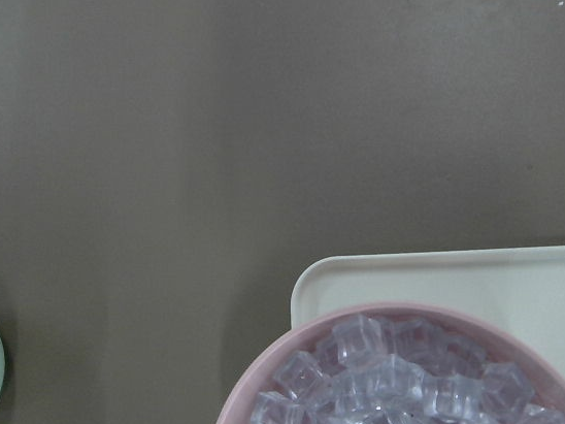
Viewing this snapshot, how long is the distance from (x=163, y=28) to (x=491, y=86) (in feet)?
0.88

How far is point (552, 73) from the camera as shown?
0.33 metres

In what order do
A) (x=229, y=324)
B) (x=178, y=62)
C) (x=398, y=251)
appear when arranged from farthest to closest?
(x=178, y=62)
(x=229, y=324)
(x=398, y=251)

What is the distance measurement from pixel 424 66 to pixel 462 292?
16.7cm

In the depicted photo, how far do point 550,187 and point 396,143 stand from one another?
108 millimetres

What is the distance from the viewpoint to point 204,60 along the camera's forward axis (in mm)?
395

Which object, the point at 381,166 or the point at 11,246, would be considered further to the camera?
the point at 11,246

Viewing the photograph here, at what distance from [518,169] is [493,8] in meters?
0.12

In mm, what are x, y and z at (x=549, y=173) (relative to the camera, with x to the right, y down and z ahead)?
(183, -26, 320)

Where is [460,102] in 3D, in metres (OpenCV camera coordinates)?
(0.129, -0.079, 0.341)

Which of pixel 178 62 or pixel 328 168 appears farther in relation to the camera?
pixel 178 62

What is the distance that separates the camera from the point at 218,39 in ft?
1.30

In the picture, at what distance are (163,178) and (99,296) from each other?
10.8 cm

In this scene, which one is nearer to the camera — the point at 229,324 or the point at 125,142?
the point at 229,324

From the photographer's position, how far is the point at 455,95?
34.2 centimetres

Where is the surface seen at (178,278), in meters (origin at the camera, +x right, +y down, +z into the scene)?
(-0.081, 0.052, 0.376)

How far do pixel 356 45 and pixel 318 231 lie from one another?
0.15 meters

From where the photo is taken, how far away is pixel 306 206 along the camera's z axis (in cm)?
35.8

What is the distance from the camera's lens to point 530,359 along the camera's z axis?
0.22 meters

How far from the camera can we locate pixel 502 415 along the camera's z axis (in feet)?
0.80

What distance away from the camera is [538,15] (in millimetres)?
335

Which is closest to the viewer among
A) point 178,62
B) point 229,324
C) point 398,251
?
point 398,251

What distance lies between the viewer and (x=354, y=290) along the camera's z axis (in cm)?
33.7
